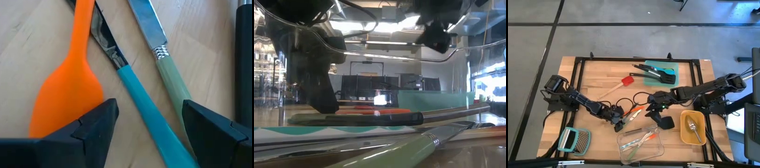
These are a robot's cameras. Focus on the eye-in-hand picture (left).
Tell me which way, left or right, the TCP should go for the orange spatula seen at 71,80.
left

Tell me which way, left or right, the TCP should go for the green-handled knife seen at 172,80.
right

